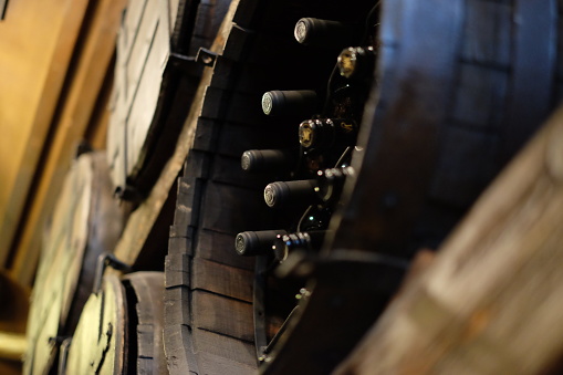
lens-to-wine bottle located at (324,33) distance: 4.4 feet
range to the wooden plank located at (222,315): 4.9 feet
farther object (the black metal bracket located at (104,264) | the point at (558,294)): the black metal bracket located at (104,264)
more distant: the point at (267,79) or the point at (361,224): the point at (267,79)
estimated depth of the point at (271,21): 4.8 feet
